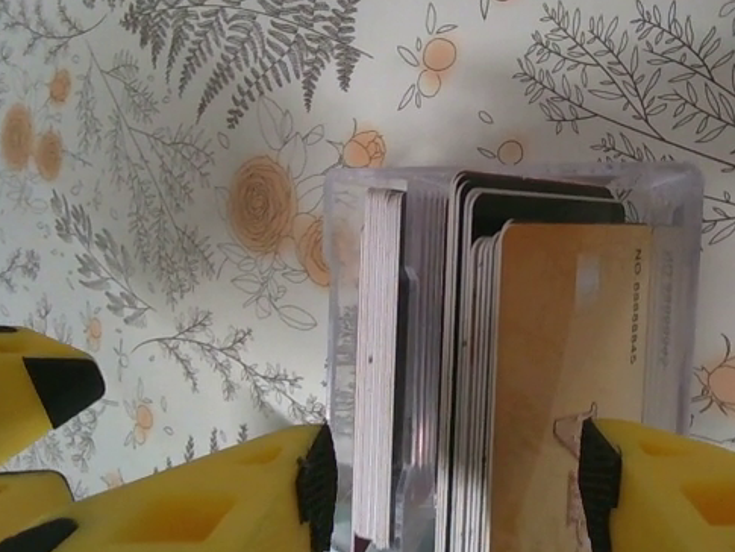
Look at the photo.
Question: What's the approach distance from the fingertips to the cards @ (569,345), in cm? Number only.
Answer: 1.5

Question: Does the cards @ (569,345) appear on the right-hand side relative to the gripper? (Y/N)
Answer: Y.

